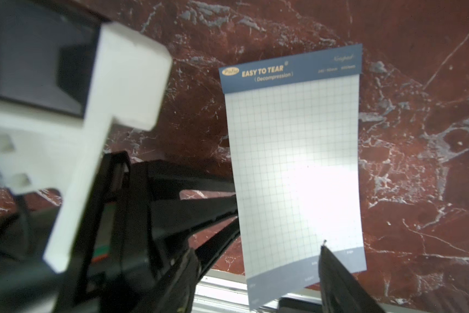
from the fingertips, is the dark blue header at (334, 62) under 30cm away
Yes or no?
Yes

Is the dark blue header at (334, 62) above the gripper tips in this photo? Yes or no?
Yes

